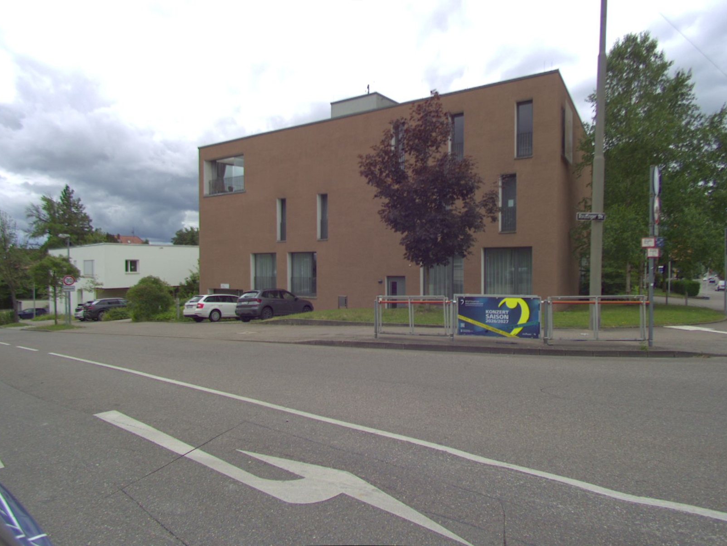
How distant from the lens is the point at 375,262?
23982 mm

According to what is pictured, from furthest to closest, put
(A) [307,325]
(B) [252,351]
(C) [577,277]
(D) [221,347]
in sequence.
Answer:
(C) [577,277]
(A) [307,325]
(D) [221,347]
(B) [252,351]

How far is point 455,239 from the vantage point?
1552 centimetres

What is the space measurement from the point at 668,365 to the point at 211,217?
92.4 ft

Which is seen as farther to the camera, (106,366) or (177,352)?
(177,352)

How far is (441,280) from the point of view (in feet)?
74.5

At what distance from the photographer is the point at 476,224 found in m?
16.9

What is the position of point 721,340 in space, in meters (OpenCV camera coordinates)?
(8.14, 1.48, 10.39)

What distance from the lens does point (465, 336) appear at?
10570 mm

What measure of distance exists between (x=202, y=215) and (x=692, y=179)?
90.3ft

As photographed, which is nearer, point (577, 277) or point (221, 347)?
point (221, 347)

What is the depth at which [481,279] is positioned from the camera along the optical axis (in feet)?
68.9

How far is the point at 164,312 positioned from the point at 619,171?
89.7 feet

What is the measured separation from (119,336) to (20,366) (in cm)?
1017

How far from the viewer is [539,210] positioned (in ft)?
64.3

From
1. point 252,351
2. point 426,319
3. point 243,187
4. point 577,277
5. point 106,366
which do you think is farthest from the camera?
point 243,187

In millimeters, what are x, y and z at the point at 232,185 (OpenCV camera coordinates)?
(-8790, -5675, 30237)

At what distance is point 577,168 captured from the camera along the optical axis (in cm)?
2172

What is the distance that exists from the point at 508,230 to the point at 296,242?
12210 millimetres

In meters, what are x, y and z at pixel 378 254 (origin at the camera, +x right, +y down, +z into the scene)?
(0.77, -0.95, 23.87)

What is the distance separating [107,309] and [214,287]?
10.5 metres

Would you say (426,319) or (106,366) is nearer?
(106,366)

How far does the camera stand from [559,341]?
10454 millimetres
